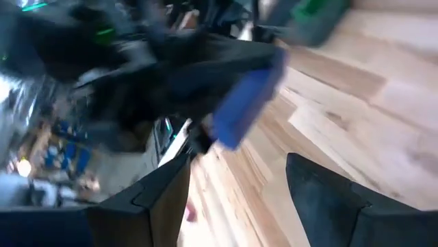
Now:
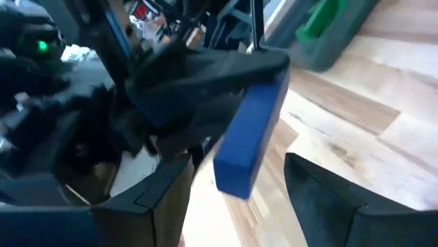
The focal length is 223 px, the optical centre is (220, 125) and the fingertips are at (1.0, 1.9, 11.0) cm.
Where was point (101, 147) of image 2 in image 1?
[144, 109]
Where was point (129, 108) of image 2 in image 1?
[162, 82]
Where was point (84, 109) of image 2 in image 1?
[133, 82]
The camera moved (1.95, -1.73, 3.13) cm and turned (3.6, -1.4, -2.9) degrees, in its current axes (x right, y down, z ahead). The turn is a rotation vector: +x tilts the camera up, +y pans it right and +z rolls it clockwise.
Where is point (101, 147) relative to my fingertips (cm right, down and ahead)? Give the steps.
In image 1: (144, 109)
Lens distortion: small
With the camera's turn undone = (144, 109) rotated by (-3.6, 1.4, 2.9) degrees = (151, 119)
Parallax in x = 151 - 101 = 50 px
Pixels from centre = 151 - 220 = -69 px
Depth = (focal length * move right - pixels from centre * move ahead) / parallax = (223 * 1.95 - (-69) * 3.13) / 50 = (434.85 - (-215.97)) / 50 = 650.82 / 50 = 13.0 cm
Right of the camera = (x - centre x) * depth / focal length = (101 - 220) * 13.0 / 223 = -6.9 cm
Down from the camera = (y - centre y) * depth / focal length = (147 - 125) * 13.0 / 223 = 1.3 cm
From the fingertips = (right, down, depth) - fingertips = (-6.9, 1.3, 13.0) - (1.0, 1.9, 11.0) = (-7.9, -0.6, 2.0) cm
Between the fingers? no
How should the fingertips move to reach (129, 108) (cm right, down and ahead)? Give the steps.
In image 1: (162, 82)
Lens distortion: small
With the camera's turn undone = (162, 82) rotated by (-3.6, 1.4, 2.9) degrees = (170, 94)
Parallax in x = 170 - 129 = 41 px
Pixels from centre = 170 - 220 = -50 px
Depth = (focal length * move right - pixels from centre * move ahead) / parallax = (223 * 1.95 - (-50) * 3.13) / 41 = (434.85 - (-156.5)) / 41 = 591.35 / 41 = 14.4 cm
Right of the camera = (x - centre x) * depth / focal length = (129 - 220) * 14.4 / 223 = -5.9 cm
Down from the camera = (y - centre y) * depth / focal length = (108 - 125) * 14.4 / 223 = -1.1 cm
From the fingertips = (right, down, depth) - fingertips = (-5.9, -1.1, 14.4) - (1.0, 1.9, 11.0) = (-6.9, -3.0, 3.4) cm
Between the fingers? no
